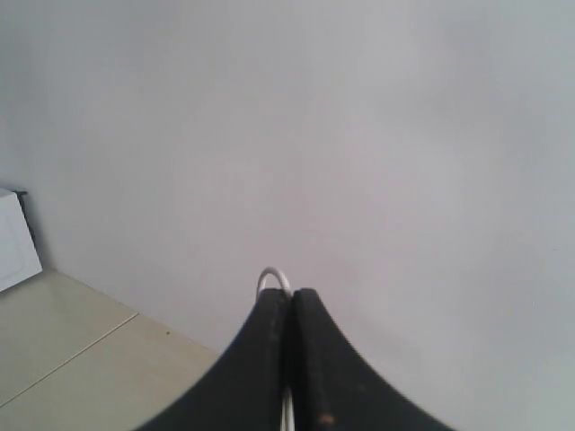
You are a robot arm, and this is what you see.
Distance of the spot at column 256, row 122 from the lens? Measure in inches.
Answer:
roughly 24.2 inches
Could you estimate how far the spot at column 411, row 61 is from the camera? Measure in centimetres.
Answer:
roughly 45.9 centimetres
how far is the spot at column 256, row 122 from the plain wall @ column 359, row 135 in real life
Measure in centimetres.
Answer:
roughly 16.0 centimetres
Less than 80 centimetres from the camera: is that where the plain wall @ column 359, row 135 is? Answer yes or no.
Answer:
yes
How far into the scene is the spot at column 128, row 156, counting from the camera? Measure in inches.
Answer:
roughly 32.9 inches
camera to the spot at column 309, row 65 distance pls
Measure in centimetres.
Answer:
roughly 53.0 centimetres
